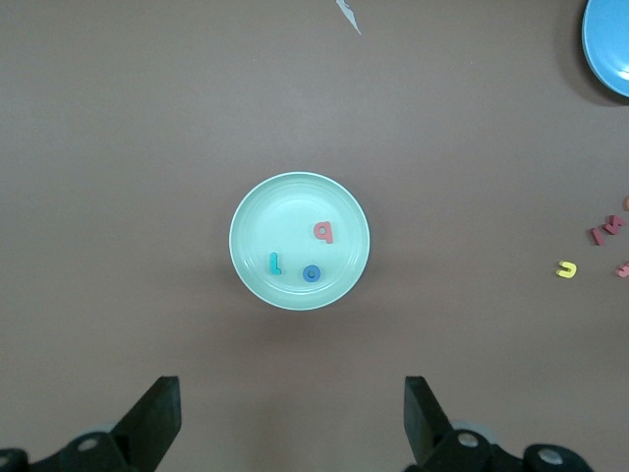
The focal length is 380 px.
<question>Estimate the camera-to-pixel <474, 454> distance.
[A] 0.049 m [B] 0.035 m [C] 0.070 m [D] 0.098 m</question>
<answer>[D] 0.098 m</answer>
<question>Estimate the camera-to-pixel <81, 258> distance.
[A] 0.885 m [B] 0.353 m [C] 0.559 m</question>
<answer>[C] 0.559 m</answer>
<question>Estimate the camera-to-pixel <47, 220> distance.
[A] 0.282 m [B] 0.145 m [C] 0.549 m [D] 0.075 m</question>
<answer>[C] 0.549 m</answer>
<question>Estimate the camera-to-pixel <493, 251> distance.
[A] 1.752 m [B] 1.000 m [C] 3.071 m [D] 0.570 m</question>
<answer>[D] 0.570 m</answer>
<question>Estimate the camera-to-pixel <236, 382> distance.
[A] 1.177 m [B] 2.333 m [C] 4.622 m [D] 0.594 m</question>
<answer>[D] 0.594 m</answer>
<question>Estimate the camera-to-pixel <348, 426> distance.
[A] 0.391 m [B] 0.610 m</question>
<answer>[B] 0.610 m</answer>
